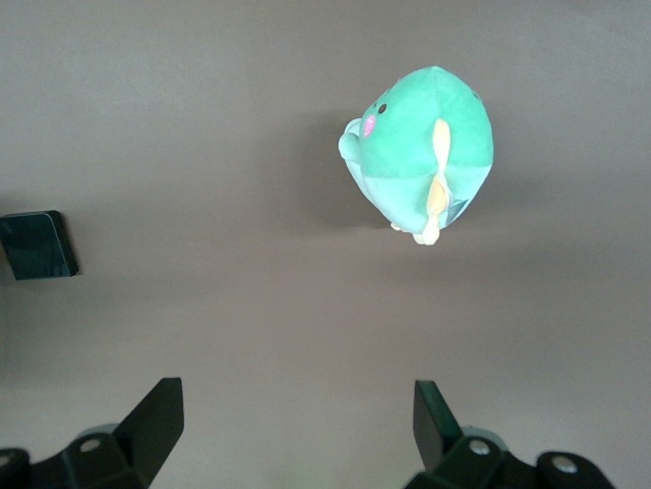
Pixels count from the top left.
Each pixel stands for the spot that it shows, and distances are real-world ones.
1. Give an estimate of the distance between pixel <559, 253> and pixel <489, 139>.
About 274 millimeters.
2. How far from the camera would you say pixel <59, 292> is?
About 515 millimeters.
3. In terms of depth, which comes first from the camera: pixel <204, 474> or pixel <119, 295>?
Pixel <119, 295>.
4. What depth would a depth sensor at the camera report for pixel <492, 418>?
About 567 millimeters.
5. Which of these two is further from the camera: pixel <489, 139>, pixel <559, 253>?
Pixel <559, 253>.
